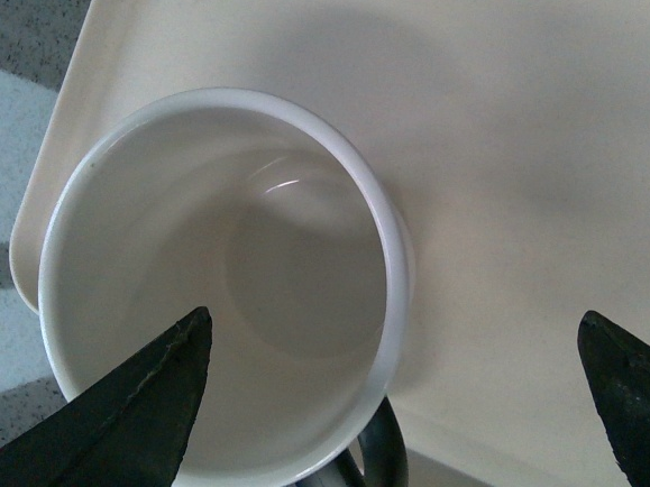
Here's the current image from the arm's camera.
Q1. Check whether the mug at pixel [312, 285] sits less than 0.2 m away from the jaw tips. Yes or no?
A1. yes

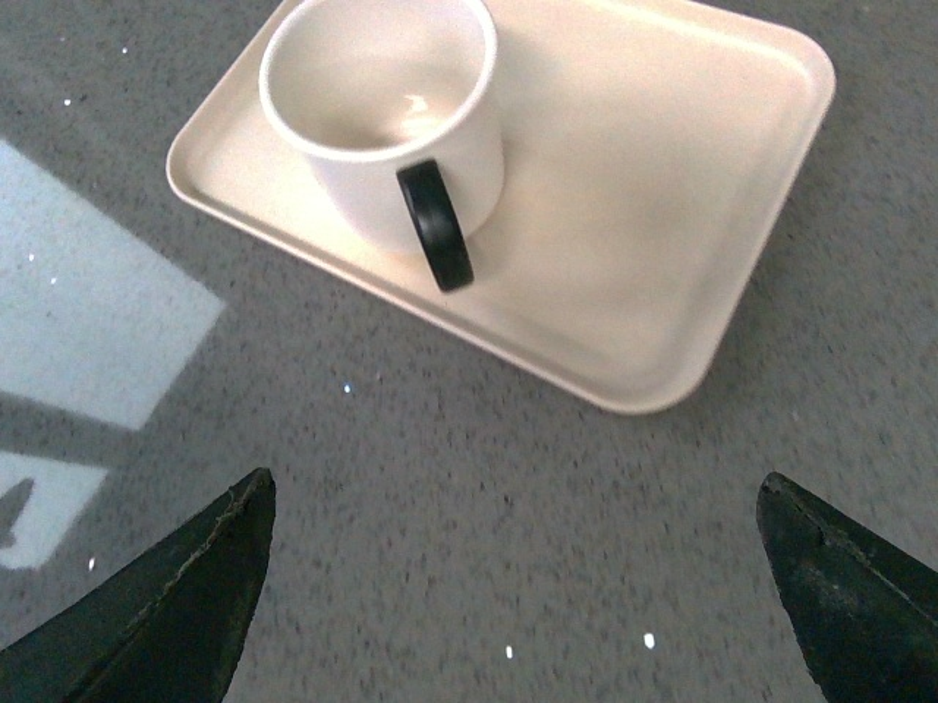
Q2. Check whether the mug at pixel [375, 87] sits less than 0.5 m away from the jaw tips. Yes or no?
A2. yes

